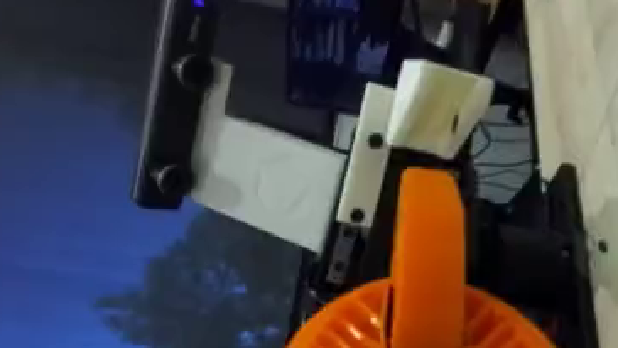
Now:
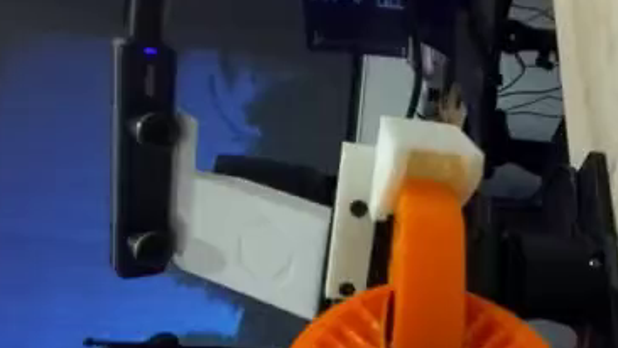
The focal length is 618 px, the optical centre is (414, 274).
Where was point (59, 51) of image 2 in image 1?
[34, 83]
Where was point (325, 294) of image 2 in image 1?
[334, 230]
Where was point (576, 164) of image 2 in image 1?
[548, 176]
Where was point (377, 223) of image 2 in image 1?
[391, 151]
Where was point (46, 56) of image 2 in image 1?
[20, 86]
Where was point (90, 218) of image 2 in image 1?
[45, 247]
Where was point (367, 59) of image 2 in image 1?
[340, 118]
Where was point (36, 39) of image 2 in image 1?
[11, 70]
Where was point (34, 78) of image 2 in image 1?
[5, 106]
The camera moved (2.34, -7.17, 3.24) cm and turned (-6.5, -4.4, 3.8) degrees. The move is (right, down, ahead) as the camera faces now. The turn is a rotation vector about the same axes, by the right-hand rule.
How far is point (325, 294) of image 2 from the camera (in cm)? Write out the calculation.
In image 1: (334, 230)
Lens distortion: small
With the camera's turn undone = (334, 230) rotated by (6.5, 4.4, -3.8) degrees = (376, 163)
Shift in y = 163 - 294 = -131 px
Pixels from centre = 163 - 274 = -111 px
Depth = (focal length · move down - pixels from centre · move ahead) / shift = (618 · (-7.17) - (-111) · 3.24) / (-131) = (-4431.06 - (-359.64)) / (-131) = -4071.42 / (-131) = 31.1 cm
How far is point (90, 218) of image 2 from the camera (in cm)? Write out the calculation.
In image 1: (45, 247)
Lens distortion: small
With the camera's turn undone = (45, 247) rotated by (6.5, 4.4, -3.8) degrees = (101, 201)
Shift in y = 201 - 218 = -17 px
Pixels from centre = 201 - 274 = -73 px
Depth = (focal length · move down - pixels from centre · move ahead) / shift = (618 · (-7.17) - (-73) · 3.24) / (-17) = (-4431.06 - (-236.52)) / (-17) = -4194.54 / (-17) = 246.7 cm
